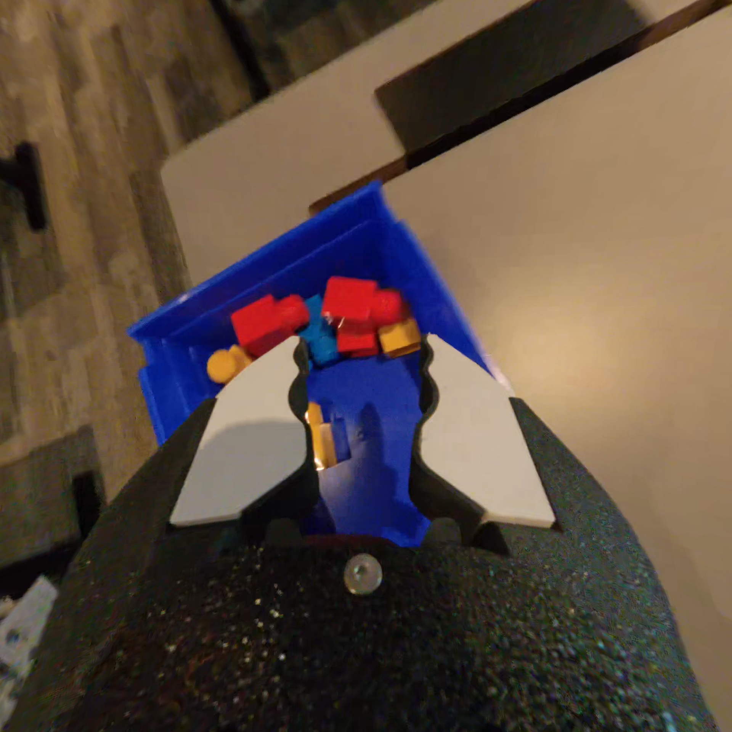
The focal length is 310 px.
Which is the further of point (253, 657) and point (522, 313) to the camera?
point (522, 313)

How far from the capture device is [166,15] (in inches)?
63.83

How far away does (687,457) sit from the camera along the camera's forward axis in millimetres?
231

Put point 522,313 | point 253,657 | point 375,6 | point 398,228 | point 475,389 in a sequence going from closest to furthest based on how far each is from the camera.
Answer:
1. point 253,657
2. point 475,389
3. point 398,228
4. point 522,313
5. point 375,6

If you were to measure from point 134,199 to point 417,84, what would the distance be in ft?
5.528

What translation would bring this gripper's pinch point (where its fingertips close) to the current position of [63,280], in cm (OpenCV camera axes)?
(-143.7, -39.7, 131.6)

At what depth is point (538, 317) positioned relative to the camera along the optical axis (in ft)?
0.881

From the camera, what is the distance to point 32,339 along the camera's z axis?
4.726ft

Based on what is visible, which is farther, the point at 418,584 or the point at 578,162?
the point at 578,162

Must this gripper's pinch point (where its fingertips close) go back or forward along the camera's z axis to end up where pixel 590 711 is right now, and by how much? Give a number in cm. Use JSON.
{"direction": "back", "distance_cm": 10.6}

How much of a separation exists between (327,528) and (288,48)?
78.53 inches

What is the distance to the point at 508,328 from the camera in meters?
0.272

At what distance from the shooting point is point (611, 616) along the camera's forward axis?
0.049 m

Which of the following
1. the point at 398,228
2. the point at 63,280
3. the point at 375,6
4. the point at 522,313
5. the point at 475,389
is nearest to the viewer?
the point at 475,389

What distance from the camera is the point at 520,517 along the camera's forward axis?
63 mm

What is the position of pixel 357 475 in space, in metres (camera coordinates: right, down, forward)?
(-0.008, 0.099, 0.277)

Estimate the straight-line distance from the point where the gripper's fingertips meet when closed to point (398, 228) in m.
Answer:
0.104

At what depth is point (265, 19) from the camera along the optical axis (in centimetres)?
146.8

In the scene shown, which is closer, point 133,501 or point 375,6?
point 133,501

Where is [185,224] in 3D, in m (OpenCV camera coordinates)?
(-0.212, -0.167, 0.362)

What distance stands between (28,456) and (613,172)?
207.4 cm

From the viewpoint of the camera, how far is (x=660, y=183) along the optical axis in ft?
0.871

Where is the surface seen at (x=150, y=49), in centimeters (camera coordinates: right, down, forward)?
(-112.6, -165.4, 160.4)

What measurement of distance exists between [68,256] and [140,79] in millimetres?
992

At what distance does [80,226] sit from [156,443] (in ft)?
3.838

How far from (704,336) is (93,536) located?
371 mm

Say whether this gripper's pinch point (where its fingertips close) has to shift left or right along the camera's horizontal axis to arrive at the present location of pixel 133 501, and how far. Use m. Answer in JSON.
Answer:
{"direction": "left", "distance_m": 0.048}
